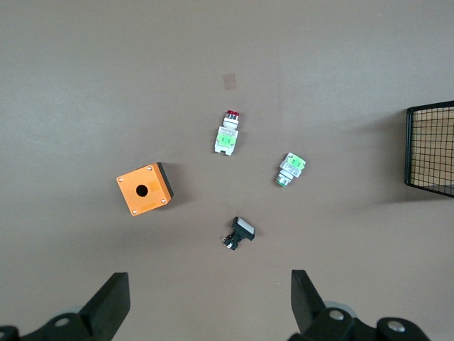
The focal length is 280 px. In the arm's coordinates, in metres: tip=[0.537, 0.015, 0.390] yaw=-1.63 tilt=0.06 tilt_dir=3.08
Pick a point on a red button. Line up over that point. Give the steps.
Red button: at (228, 133)
Going straight down, the gripper lands at: (224, 175)
Offset right in the image: about 0.009 m
Offset up in the image: about 0.084 m
Image right, in the arm's axes = (cos(yaw), sin(yaw)) = (cos(-1.63), sin(-1.63)) = (-0.059, -0.998)
Image up, in the arm's axes = (-sin(yaw), cos(yaw)) = (0.998, -0.059)
Move = offset right * image right + offset up * image up = 0.009 * (-0.059, -0.998) + 0.084 * (0.998, -0.059) = (0.083, -0.014) m
Goal = tip + move = (0.537, 0.015) + (0.083, -0.014) = (0.620, 0.001) m
Length of the move = sqrt(0.083^2 + (-0.014)^2) = 0.084 m
Already lined up (within 0.02 m)? 0.084 >= 0.02, so no
